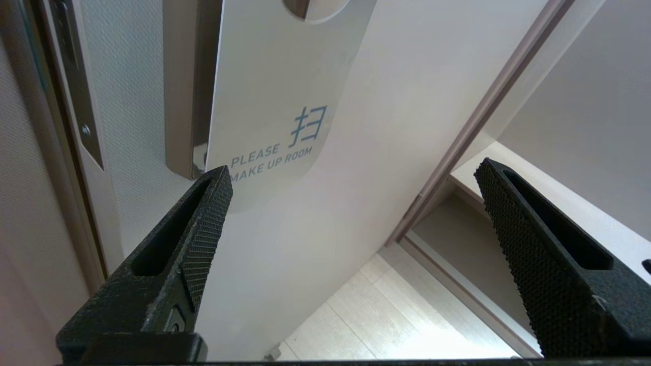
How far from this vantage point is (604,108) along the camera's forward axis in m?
1.056

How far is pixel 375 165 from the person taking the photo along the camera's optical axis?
57.3 centimetres

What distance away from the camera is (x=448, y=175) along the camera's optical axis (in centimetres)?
112.2

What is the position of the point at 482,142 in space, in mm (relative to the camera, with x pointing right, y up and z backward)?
(539, 159, -1137)

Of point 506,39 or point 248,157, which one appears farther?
point 506,39

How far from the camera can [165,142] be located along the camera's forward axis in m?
0.207

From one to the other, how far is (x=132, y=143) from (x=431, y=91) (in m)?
0.480

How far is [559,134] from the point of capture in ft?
3.816

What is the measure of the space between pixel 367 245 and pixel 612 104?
895 millimetres

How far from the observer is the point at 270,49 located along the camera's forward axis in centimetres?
14.4

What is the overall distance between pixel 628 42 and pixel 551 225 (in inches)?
49.69

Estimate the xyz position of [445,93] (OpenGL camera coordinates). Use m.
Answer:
(0.225, 0.179, -0.621)

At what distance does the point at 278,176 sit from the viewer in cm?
21.8

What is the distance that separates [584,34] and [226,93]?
4.189 ft

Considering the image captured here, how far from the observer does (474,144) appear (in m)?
1.060

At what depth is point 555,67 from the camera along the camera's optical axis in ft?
3.568

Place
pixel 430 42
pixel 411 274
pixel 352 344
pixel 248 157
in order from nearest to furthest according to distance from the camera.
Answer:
pixel 248 157, pixel 430 42, pixel 352 344, pixel 411 274

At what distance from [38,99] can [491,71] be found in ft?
2.715

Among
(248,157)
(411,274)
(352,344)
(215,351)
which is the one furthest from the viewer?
(411,274)

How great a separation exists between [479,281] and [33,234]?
1347 millimetres

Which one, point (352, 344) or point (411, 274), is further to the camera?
point (411, 274)

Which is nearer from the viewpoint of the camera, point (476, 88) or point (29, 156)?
point (29, 156)

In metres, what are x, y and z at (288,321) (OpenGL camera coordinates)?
(-0.096, -0.342, -0.853)
